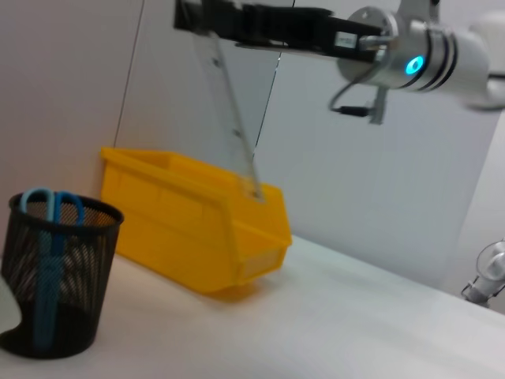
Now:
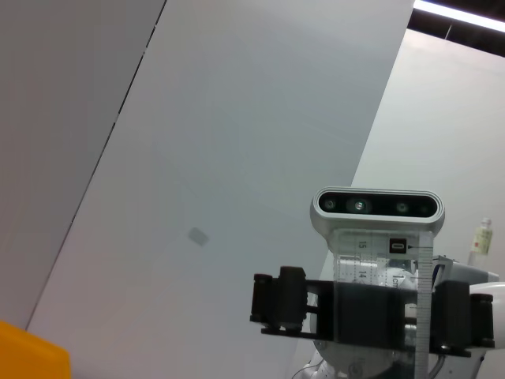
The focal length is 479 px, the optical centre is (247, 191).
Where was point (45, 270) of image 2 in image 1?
[251, 150]
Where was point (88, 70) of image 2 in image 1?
out of view
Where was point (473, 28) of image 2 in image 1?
out of view
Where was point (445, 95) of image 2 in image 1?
out of view
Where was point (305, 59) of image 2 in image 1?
out of view
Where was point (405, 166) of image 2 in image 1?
out of view
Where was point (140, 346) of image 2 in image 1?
[331, 204]
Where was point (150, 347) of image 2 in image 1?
[338, 205]
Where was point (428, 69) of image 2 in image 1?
out of view
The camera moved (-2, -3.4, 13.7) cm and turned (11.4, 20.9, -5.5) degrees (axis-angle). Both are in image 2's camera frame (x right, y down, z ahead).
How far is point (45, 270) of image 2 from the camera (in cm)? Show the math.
Match in image 1: (251, 150)
Lens distortion: small
Without the rotation = (251, 150) rotated by (-11.4, -20.9, 5.5) degrees = (68, 239)
Parallax in y = 239 - 270 = -31 px
Pixels from centre = 239 - 191 = 48 px
Depth = (focal length * move down - pixels from centre * move ahead) / parallax = (479 * (-3.4) - 48 * 13.7) / (-31) = (-1628.6 - 657.6) / (-31) = -2286.2 / (-31) = 73.7 cm
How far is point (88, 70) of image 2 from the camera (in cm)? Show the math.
Match in image 1: out of view, so can't triangulate
Estimated depth ~ 67.4 cm
